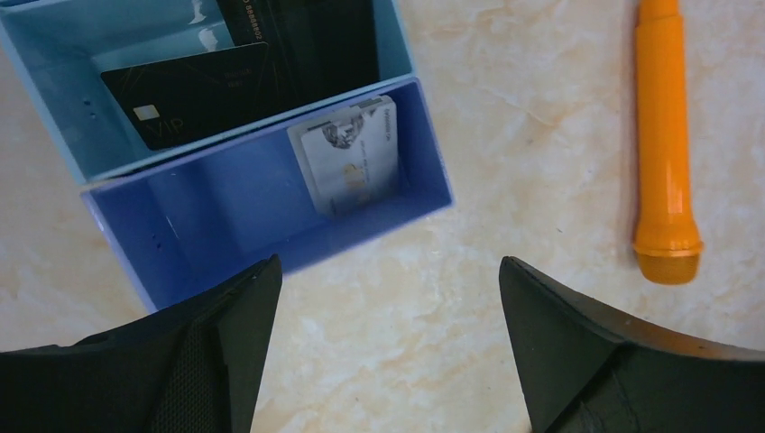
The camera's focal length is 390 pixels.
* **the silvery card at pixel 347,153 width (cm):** 6.1
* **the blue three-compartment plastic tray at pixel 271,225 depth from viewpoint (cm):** 26.5
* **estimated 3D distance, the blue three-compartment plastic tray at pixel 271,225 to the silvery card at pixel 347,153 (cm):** 7.9
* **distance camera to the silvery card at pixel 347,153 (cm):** 22.9
